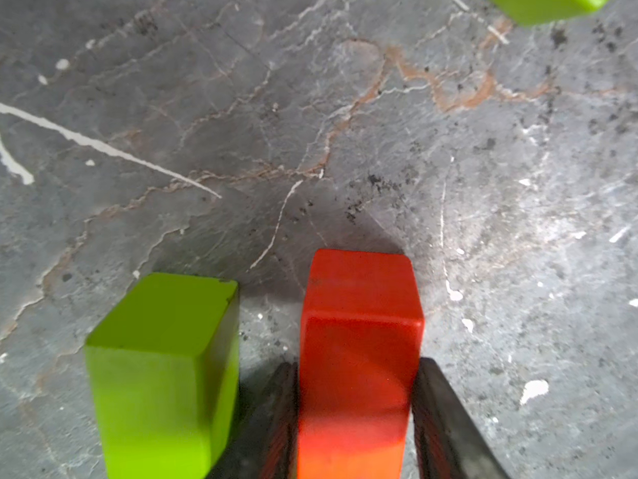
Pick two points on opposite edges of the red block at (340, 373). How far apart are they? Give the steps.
Real span ~ 2.8 cm
Edges: (299, 371), (413, 379)
Apparent span = sqrt((413 - 299)**2 + (379 - 371)**2) = 114 px
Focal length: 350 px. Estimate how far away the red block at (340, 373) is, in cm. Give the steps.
Distance = focal length * real span / apparent span = 350 * 2.8 / 114 = 8.6 cm
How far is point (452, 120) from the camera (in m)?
0.094
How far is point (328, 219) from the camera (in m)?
0.103
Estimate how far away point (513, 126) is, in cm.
9.5
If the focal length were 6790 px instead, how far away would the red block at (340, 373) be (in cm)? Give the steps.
Distance = focal length * real span / apparent span = 6790 * 2.8 / 114 = 166.8 cm
